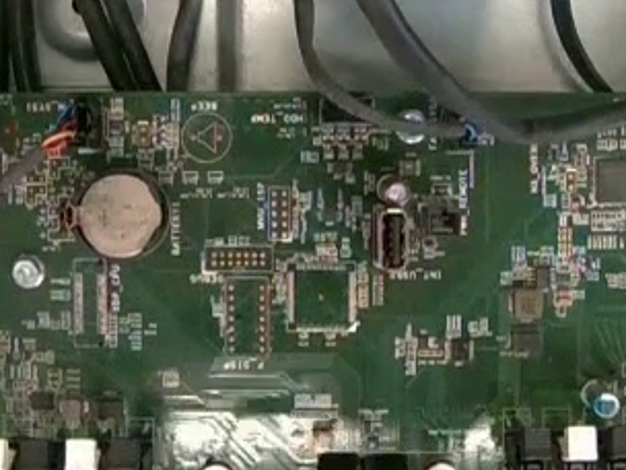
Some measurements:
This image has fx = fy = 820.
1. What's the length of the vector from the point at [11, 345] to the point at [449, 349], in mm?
108 mm
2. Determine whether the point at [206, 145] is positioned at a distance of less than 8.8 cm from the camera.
no
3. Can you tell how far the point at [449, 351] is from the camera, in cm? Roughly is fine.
21 cm
